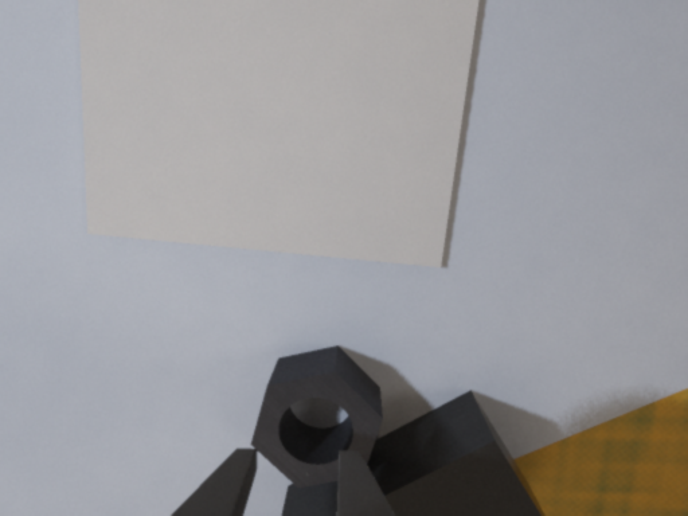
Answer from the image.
What's the depth of the block at (436,469) in this frame? A rough figure will do.
about 4 inches
Please report the distance between the lens and the surface at (69,300). A rough figure will do.
about 5 inches
Say the depth of the nut at (304,441). A rough figure will do.
about 5 inches
distance from camera to the surface at (14,114)? A rough figure will do.
about 5 inches
